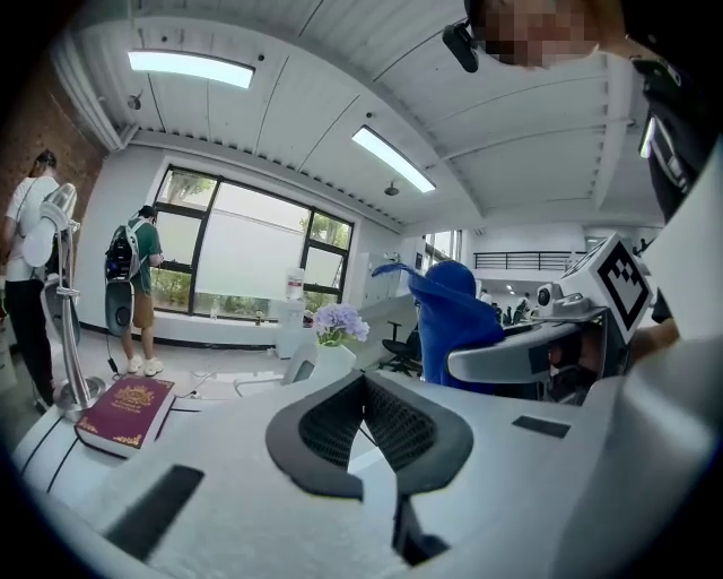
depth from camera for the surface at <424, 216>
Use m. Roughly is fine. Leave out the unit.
3.4
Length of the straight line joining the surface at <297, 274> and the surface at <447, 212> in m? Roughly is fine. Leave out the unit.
3.0
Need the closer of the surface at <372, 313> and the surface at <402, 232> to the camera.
surface at <372, 313>
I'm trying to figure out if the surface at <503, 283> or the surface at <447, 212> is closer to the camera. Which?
surface at <447, 212>
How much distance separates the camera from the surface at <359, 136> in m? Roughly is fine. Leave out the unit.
1.3
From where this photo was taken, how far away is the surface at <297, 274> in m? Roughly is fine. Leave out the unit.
2.4
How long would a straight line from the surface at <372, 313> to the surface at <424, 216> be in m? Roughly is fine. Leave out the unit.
2.4
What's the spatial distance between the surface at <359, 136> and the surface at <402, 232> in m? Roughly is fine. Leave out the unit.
2.9
